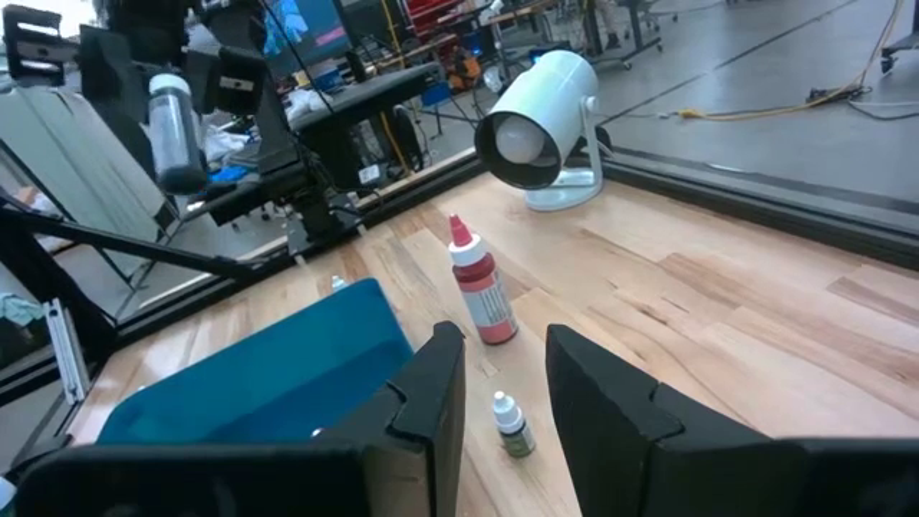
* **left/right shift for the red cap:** 1.1 cm to the left
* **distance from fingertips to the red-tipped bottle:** 26.1 cm
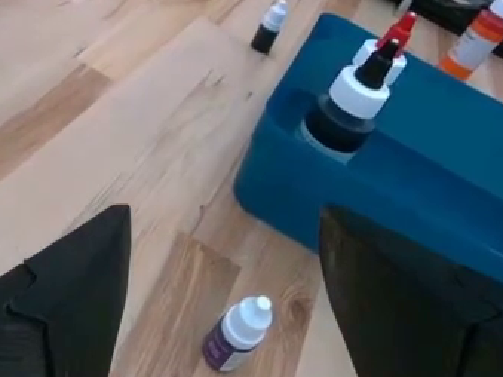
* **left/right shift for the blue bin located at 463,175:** 22.3 cm to the right
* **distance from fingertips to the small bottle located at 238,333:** 10.7 cm
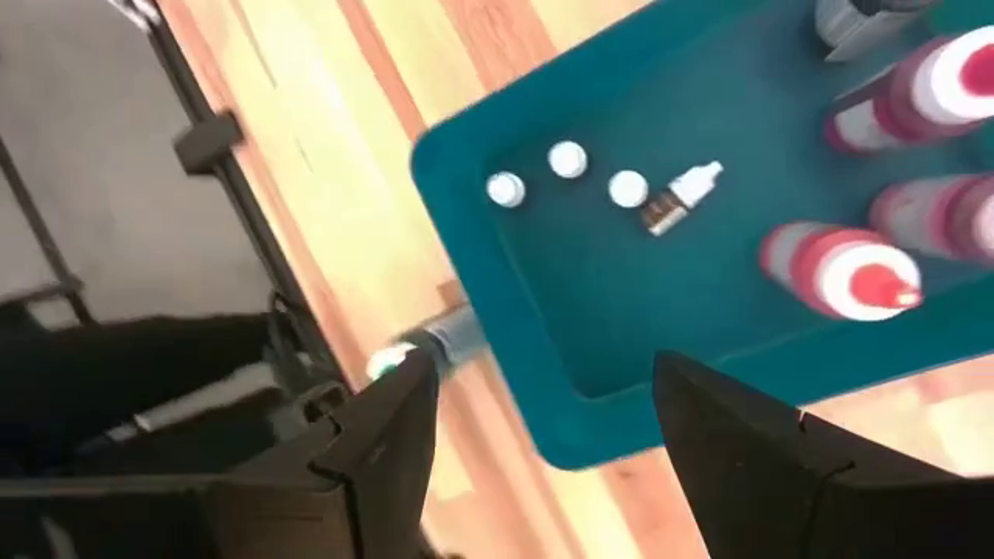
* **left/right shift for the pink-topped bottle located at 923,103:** 13.3 cm to the right
